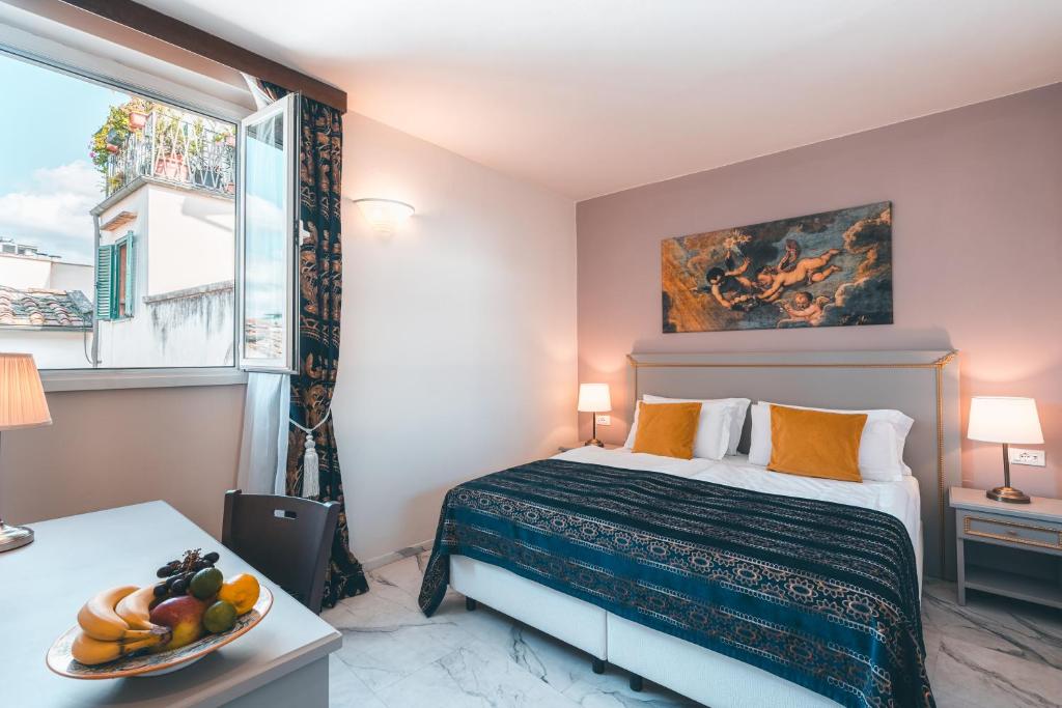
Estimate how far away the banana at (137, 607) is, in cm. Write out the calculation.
Edge pixels: (140, 587), (140, 629)
Physical span ≈ 6.8 cm
Span in pixels = 629 − 587 = 42 px
Focal length ≈ 510 px
Distance from the camera = focal length × physical span / span in pixels = 510 × 6.8 / 42 = 82.6 cm
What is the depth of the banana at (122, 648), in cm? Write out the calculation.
Edge pixels: (71, 642), (162, 645)
Physical span ≈ 13.4 cm
Span in pixels = √((162 − 71)² + (645 − 642)²) = 91 px
Distance from the camera = focal length × physical span / span in pixels = 510 × 13.4 / 91 = 75.1 cm
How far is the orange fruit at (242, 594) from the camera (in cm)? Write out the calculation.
Edge pixels: (255, 576), (230, 605)
Physical span ≈ 6.6 cm
Span in pixels = √((255 − 230)² + (605 − 576)²) = 38 px
Distance from the camera = focal length × physical span / span in pixels = 510 × 6.6 / 38 = 88.6 cm
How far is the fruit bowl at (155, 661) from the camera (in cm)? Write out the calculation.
Edge pixels: (45, 657), (272, 609)
Physical span ≈ 35.0 cm
Span in pixels = √((272 − 45)² + (657 − 609)²) = 232 px
Distance from the camera = focal length × physical span / span in pixels = 510 × 35.0 / 232 = 76.9 cm
